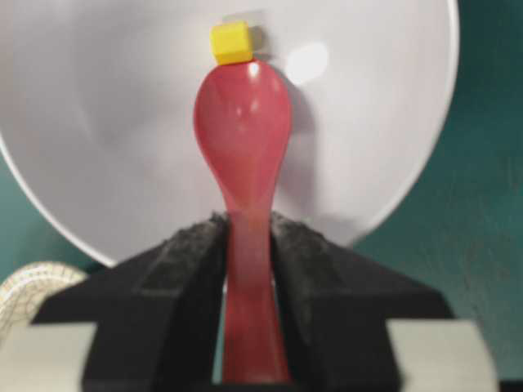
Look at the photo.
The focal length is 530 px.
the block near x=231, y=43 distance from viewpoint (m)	0.199
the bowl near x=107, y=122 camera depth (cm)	20.9
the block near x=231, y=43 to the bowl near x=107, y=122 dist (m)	0.058
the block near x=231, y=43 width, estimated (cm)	1.6
